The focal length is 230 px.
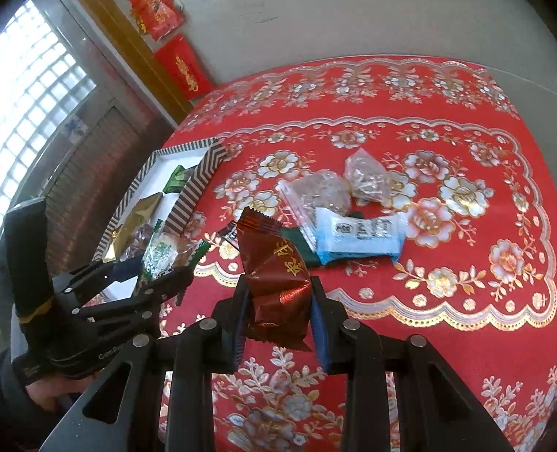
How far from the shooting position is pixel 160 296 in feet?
0.469

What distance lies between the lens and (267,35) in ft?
1.491

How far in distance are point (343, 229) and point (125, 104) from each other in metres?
0.830

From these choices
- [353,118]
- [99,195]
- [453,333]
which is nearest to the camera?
[453,333]

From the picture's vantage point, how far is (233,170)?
0.345 m

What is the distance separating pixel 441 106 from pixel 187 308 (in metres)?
0.474

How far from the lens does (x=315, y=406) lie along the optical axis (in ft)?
0.481

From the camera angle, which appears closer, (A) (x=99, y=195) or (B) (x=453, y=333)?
(B) (x=453, y=333)

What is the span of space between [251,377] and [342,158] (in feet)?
0.893

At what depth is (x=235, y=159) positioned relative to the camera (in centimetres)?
35.8

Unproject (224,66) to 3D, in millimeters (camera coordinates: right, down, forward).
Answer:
(-175, -519, 581)

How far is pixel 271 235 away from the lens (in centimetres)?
11.6

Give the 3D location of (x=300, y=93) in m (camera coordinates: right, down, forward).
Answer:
(0.044, -0.268, 0.398)

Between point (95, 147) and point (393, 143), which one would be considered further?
point (95, 147)

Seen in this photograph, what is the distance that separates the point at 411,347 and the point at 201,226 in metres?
0.297

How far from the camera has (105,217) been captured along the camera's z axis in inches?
23.91

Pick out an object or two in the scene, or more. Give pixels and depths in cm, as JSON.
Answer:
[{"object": "dark red foil packet", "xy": [275, 279], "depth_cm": 9.8}, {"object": "counter", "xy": [445, 337], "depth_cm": 13.3}]

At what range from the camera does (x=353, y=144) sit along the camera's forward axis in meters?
0.278
